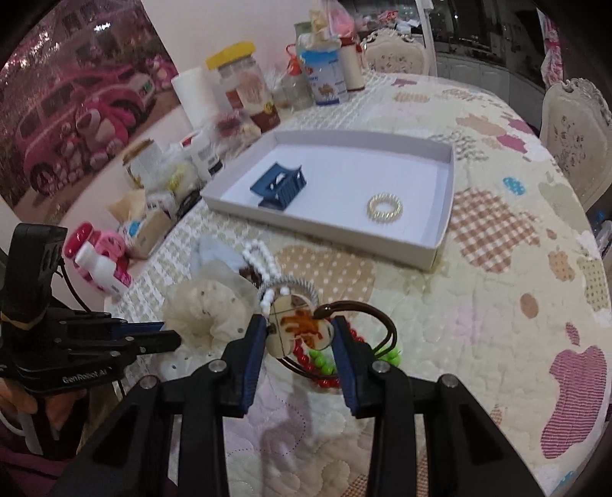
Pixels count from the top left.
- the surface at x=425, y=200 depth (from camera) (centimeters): 24.3
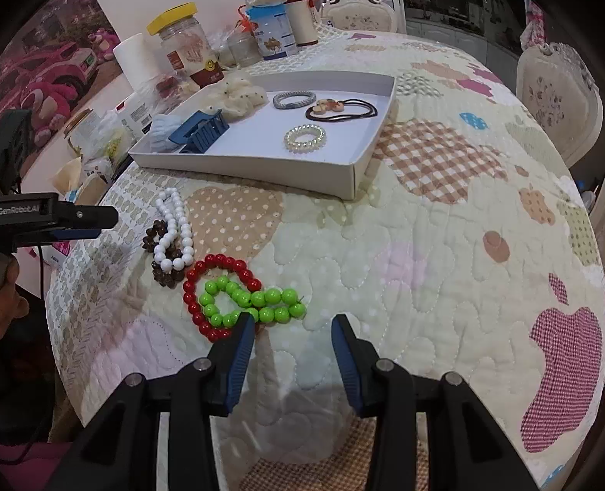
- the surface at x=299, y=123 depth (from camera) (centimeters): 24.4
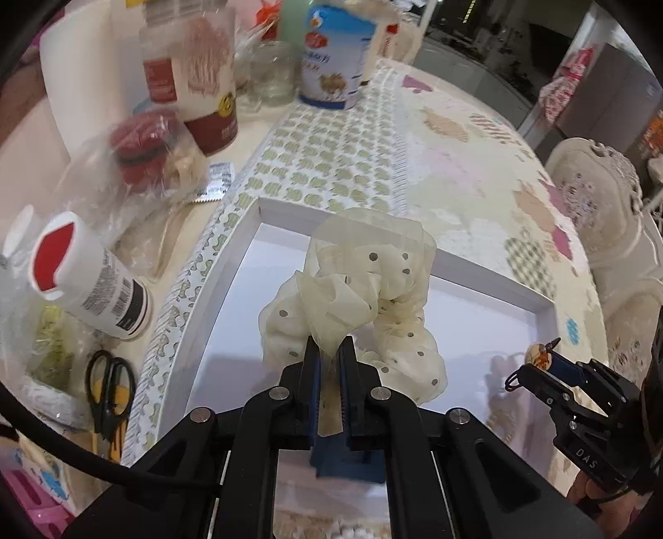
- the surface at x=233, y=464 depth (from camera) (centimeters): 4.7
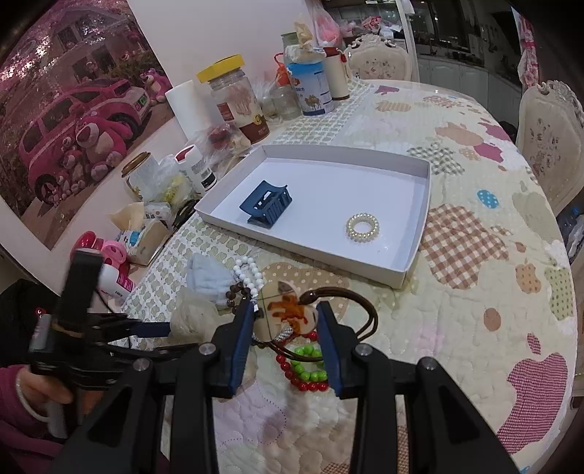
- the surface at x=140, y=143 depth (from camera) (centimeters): 42.0
